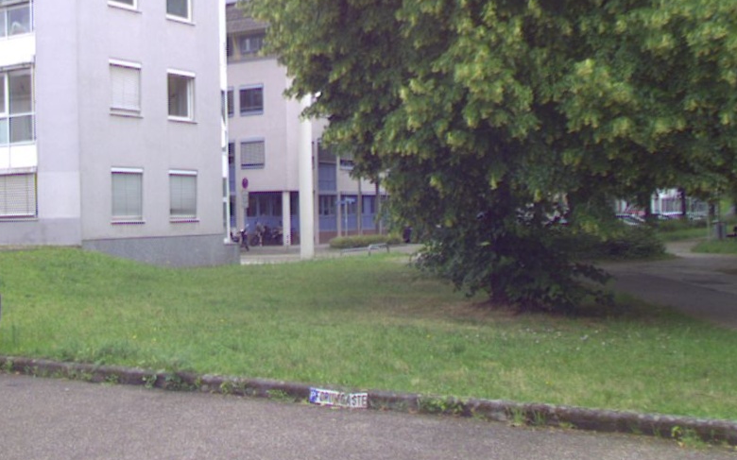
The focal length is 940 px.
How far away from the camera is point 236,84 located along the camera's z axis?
178 ft

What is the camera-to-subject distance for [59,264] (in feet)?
66.4

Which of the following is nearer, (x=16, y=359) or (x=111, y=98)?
(x=16, y=359)

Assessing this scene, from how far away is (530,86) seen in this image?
11.7m

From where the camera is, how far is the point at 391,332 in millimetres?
11644

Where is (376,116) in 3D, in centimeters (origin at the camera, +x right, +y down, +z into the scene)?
(8, -153, 1339)

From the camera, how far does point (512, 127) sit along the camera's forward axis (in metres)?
11.9

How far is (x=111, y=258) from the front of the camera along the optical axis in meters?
26.0

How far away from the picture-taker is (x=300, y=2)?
1262cm

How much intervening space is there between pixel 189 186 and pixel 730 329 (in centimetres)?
1974

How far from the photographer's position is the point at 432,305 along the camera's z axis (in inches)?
621

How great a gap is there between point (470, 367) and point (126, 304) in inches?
329

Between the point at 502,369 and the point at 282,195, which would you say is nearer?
the point at 502,369

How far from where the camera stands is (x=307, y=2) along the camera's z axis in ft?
41.9

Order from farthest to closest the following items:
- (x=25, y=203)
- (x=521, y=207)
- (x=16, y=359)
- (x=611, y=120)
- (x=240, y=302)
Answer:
(x=25, y=203) > (x=240, y=302) > (x=521, y=207) > (x=611, y=120) > (x=16, y=359)

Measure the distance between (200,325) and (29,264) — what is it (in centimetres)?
877

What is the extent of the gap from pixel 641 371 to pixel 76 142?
19432mm

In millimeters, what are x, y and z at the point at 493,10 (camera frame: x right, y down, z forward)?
(1389, -2462, 11366)

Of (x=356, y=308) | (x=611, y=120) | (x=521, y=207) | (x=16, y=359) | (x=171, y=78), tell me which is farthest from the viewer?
(x=171, y=78)

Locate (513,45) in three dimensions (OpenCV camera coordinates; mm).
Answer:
(1596, -2050, 11335)

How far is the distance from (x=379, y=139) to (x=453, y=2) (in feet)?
6.36

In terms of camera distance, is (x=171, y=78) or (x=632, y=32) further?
(x=171, y=78)

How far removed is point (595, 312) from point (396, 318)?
136 inches
